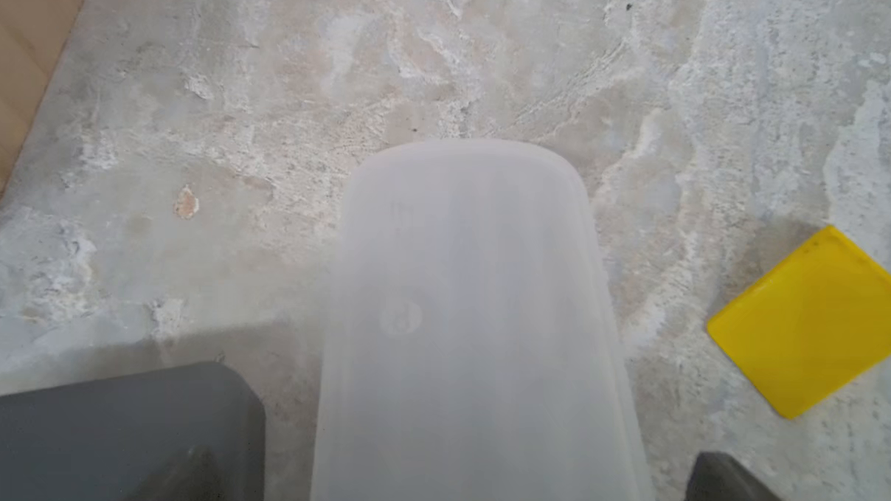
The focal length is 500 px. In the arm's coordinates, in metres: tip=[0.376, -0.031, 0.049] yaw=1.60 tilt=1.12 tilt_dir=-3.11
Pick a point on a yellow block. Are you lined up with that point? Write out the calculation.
Yellow block: at (828, 313)
Where the gripper would land if it went straight down: (452, 499)
Error right in the picture ≈ 0.097 m
Error up in the picture ≈ 0.037 m
Picture right, in the arm's axes = (cos(yaw), sin(yaw)) = (cos(1.60), sin(1.60)) = (-0.029, 1.000)
Picture up, in the arm's axes = (-sin(yaw), cos(yaw)) = (-1.000, -0.029)
Move = error right × picture right + error up × picture up = 0.097 × (-0.029, 1.000) + 0.037 × (-1.000, -0.029) = (-0.040, 0.096) m
Goal = tip + move = (0.376, -0.031) + (-0.040, 0.096) = (0.336, 0.065) m
Length of the move = √((-0.040)² + 0.096²) = 0.104 m
Lined up (within 0.02 m)? 0.104 ≥ 0.02, so no
